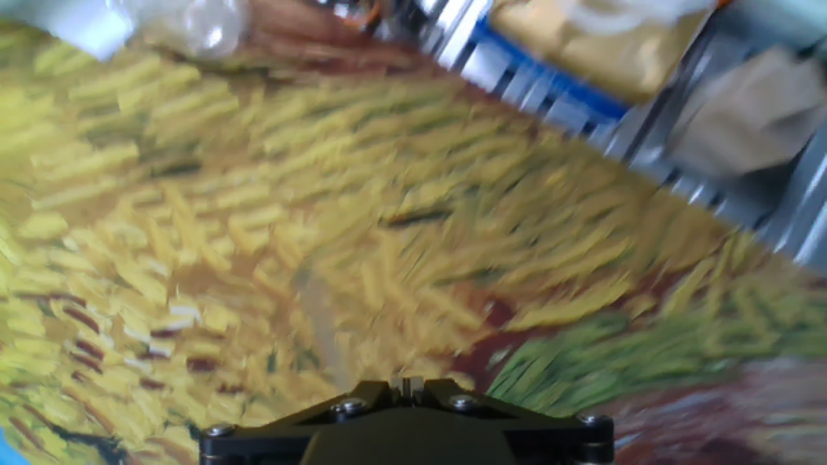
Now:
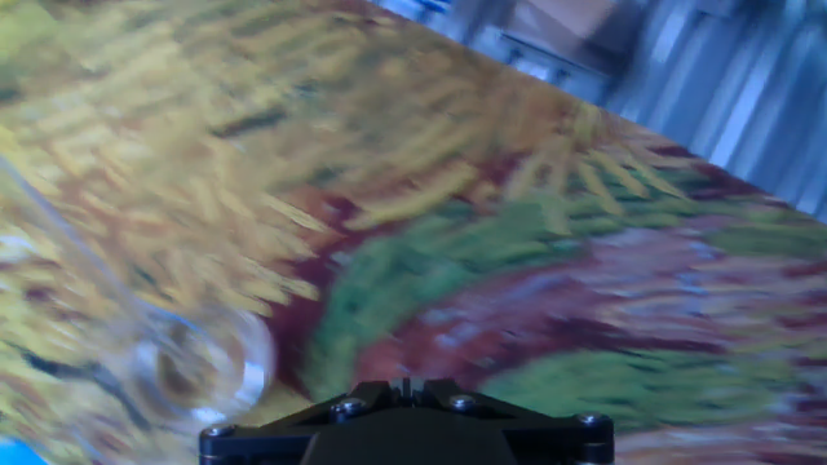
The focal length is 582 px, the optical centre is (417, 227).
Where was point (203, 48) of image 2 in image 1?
[380, 142]
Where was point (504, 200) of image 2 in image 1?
[661, 316]
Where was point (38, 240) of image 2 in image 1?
[207, 312]
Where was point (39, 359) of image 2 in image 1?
[196, 429]
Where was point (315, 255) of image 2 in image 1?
[472, 351]
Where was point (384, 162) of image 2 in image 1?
[544, 266]
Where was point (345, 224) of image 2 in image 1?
[504, 323]
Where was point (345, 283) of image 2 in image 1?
[501, 382]
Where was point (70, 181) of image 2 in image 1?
[242, 257]
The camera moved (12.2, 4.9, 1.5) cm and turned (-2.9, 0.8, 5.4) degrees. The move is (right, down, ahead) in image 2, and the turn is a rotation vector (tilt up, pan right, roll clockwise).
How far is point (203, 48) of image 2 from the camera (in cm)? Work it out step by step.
In image 1: (380, 142)
Lens distortion: small
With the camera's turn undone = (380, 142) rotated by (2.9, -0.8, -5.4) degrees = (362, 116)
Parallax in x = 362 - 203 = 159 px
Pixels from centre = 362 - 417 = -55 px
Depth = (focal length × move right - pixels from centre × move ahead) / parallax = (582 × 12.2 - (-55) × 1.5) / 159 = (7100.4 - (-82.5)) / 159 = 7182.9 / 159 = 45.2 cm
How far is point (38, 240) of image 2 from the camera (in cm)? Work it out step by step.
In image 1: (207, 312)
Lens distortion: small
With the camera's turn undone = (207, 312) rotated by (2.9, -0.8, -5.4) degrees = (207, 302)
Parallax in x = 207 - 38 = 169 px
Pixels from centre = 207 - 417 = -210 px
Depth = (focal length × move right - pixels from centre × move ahead) / parallax = (582 × 12.2 - (-210) × 1.5) / 169 = (7100.4 - (-315)) / 169 = 7415.4 / 169 = 43.9 cm
